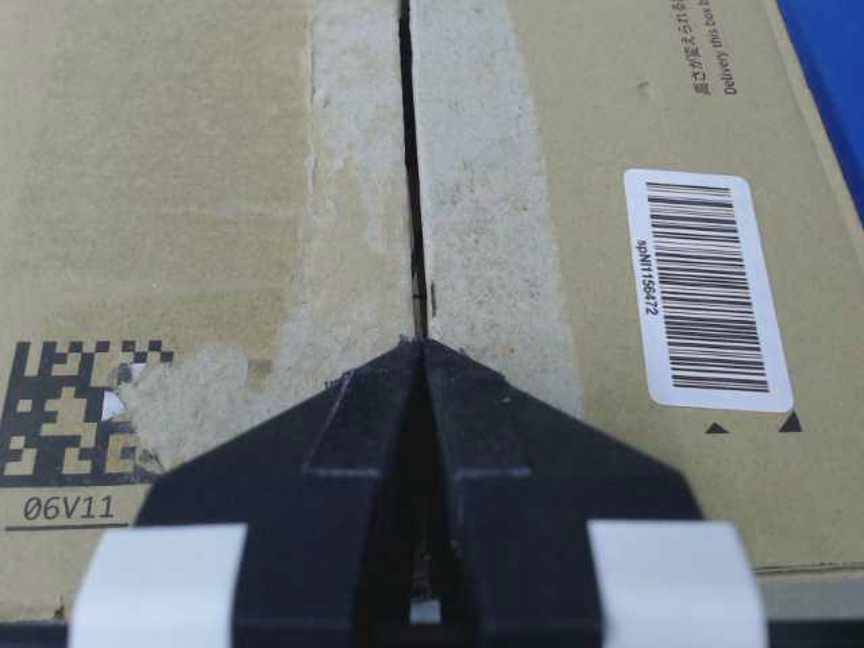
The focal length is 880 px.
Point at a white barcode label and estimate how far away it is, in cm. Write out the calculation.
Location: (705, 285)
Edges: (638, 299), (768, 284)
Size in pixels = √((768 - 638)² + (299 - 284)²) = 131 px
Physical size ≈ 2.9 cm
Distance = focal length · physical size / size in pixels = 880 · 2.9 / 131 = 19.5 cm
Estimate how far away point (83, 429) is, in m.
0.165
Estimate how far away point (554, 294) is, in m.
0.183
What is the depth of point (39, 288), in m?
0.179
